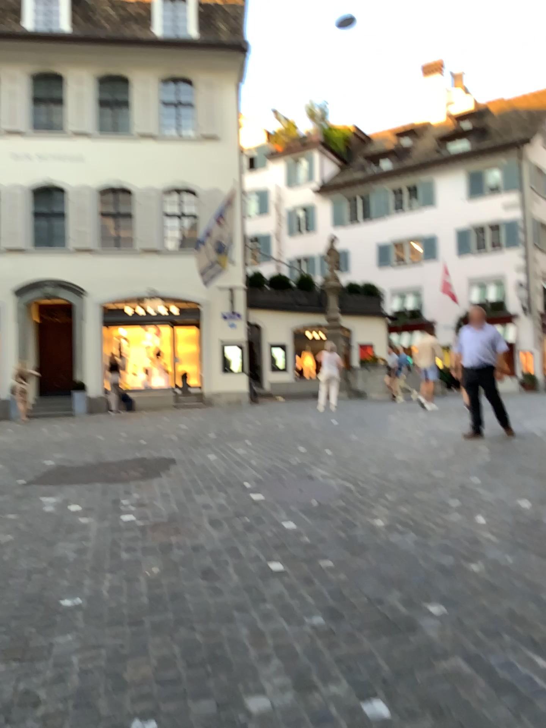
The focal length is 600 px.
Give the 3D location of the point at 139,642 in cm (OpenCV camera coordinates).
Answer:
(-61, 132, 274)

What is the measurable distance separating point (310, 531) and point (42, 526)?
2.07 metres

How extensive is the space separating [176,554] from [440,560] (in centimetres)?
171

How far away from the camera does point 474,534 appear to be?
13.9 feet

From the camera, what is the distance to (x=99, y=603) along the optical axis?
125 inches

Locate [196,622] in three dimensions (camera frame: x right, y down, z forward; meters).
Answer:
(-0.37, 1.31, 2.94)

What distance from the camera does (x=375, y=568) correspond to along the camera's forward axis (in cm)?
366

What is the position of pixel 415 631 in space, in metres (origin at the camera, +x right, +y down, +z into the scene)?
(0.69, 1.32, 2.87)

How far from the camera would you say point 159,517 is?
477 centimetres

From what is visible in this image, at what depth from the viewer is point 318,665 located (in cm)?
256

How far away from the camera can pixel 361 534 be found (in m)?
4.30

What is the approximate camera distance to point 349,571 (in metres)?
3.62

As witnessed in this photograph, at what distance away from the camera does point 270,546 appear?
4.08m

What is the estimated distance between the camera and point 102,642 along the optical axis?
274 centimetres
